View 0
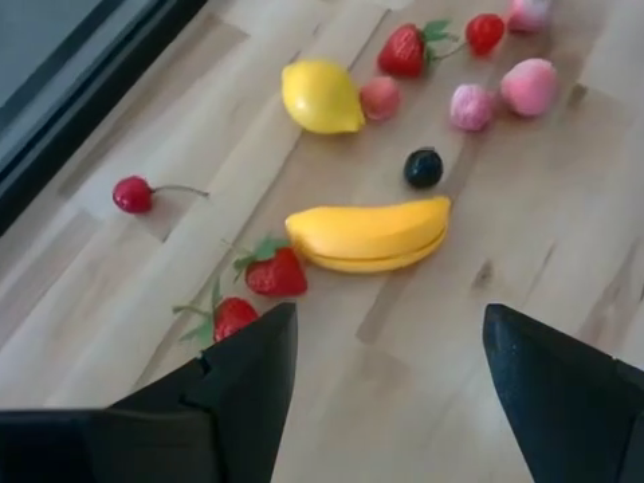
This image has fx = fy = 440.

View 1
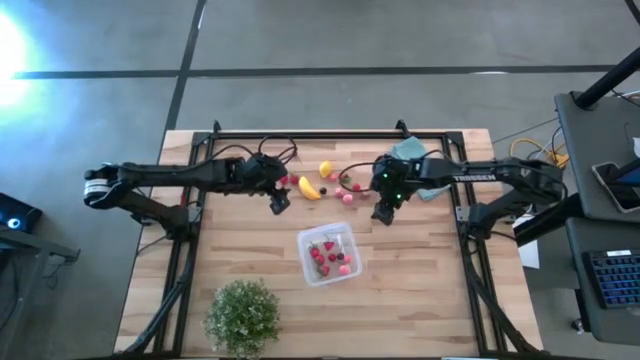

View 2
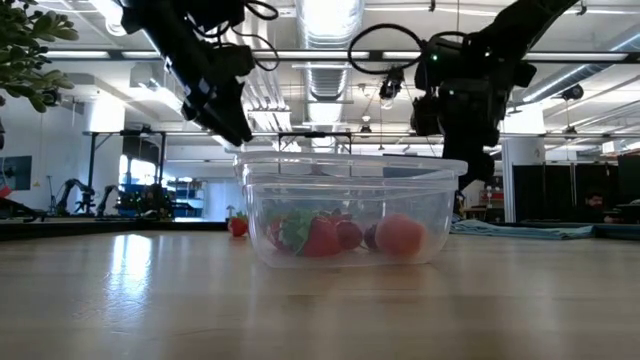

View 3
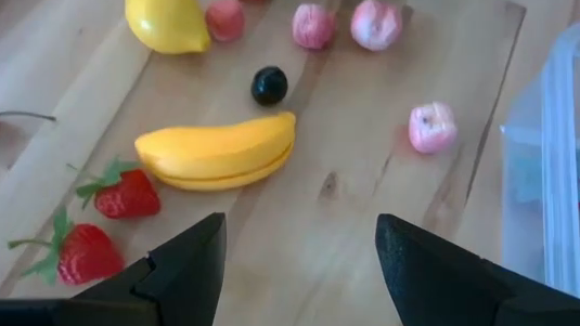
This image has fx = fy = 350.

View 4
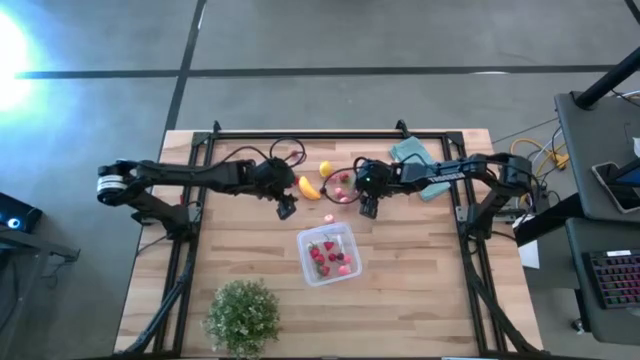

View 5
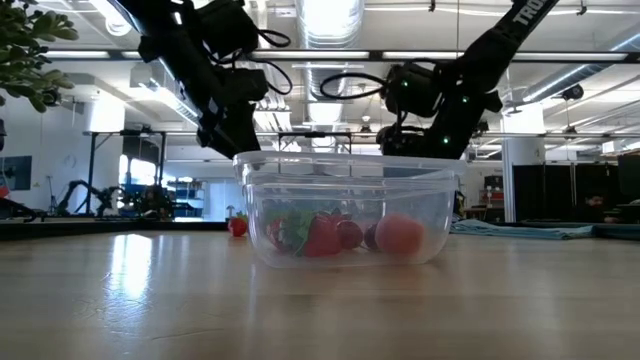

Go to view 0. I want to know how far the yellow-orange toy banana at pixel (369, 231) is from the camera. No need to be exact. The depth is 9 inches.
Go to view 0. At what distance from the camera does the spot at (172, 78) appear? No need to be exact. 13 inches.
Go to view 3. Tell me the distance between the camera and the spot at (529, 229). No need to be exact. The depth is 9 inches.
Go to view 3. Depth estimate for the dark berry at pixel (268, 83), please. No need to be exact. Maybe 9 inches.
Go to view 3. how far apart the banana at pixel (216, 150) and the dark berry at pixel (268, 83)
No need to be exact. The distance is about 2 inches.
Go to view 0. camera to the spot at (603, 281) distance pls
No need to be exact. Maybe 9 inches.
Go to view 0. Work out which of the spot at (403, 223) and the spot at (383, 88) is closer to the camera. The spot at (403, 223).
